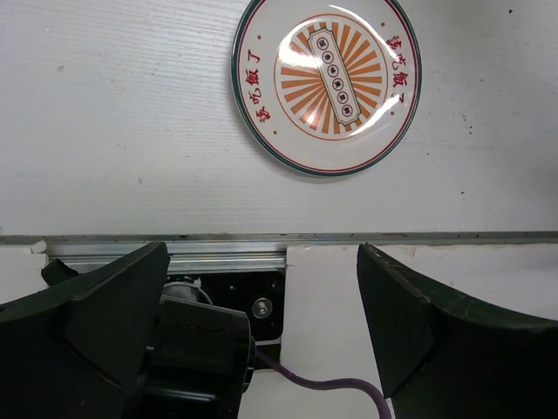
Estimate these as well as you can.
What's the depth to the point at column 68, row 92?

In camera coordinates, the point at column 68, row 92 has a depth of 269 mm.

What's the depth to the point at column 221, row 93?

In camera coordinates, the point at column 221, row 93 has a depth of 297 mm.

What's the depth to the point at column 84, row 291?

In camera coordinates, the point at column 84, row 291 has a depth of 89 mm.

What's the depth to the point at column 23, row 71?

In camera coordinates, the point at column 23, row 71 has a depth of 261 mm.

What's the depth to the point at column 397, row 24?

In camera coordinates, the point at column 397, row 24 has a depth of 314 mm.

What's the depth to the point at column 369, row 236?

In camera coordinates, the point at column 369, row 236 has a depth of 350 mm.

